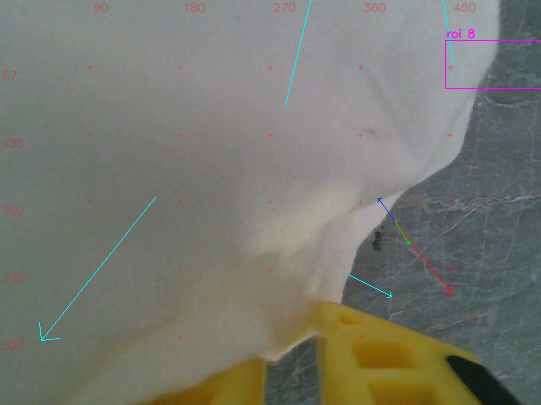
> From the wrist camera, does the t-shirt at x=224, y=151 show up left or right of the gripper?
left
